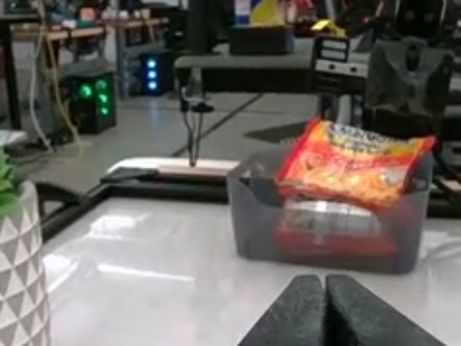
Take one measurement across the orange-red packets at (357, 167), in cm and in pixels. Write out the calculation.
True size ~ 12.8 cm
Edges: (287, 156), (409, 176)
Size in the image = sqrt((409 - 287)**2 + (176 - 156)**2) = 124 px
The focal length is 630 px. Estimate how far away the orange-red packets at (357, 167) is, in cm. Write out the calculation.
Distance from the camera = focal length * true size / size in the image = 630 * 12.8 / 124 = 65.0 cm
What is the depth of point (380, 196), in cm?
59.9
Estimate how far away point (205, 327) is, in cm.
49.3
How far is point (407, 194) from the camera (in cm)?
60.2
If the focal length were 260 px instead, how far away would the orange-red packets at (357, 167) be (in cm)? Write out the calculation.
Distance from the camera = focal length * true size / size in the image = 260 * 12.8 / 124 = 26.8 cm
